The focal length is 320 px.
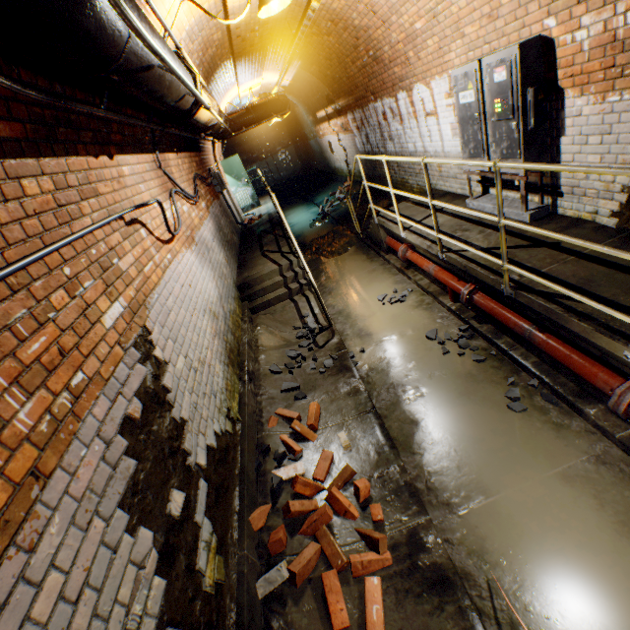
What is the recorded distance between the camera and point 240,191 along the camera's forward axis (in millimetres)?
13008

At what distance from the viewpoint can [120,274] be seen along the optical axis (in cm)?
243

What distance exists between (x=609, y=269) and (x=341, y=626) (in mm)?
3638

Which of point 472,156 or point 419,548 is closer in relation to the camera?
point 419,548

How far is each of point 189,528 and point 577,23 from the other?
5168mm

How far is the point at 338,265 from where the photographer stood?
25.6 feet

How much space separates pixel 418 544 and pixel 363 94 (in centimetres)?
890

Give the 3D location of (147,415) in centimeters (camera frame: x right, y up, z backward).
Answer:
(-110, -66, -206)

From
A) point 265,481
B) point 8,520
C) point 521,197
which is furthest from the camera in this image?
point 521,197

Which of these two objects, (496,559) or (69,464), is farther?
(496,559)

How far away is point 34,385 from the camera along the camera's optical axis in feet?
4.59

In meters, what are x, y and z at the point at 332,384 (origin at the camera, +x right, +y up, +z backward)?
(0.23, -0.94, -4.25)

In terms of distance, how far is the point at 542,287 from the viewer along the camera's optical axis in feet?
9.89

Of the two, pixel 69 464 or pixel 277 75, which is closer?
pixel 69 464

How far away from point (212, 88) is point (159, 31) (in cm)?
484

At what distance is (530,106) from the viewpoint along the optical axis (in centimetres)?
344

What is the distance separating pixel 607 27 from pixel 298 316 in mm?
4844

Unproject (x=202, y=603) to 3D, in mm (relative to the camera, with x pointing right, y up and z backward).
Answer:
(-659, -1688, -1841)

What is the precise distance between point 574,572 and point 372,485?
1.47 m

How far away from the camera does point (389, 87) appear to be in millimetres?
6434

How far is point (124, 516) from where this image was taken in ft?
5.11

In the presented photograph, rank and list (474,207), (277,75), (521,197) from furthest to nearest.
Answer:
(277,75) → (474,207) → (521,197)

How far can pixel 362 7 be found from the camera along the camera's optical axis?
4.99 meters
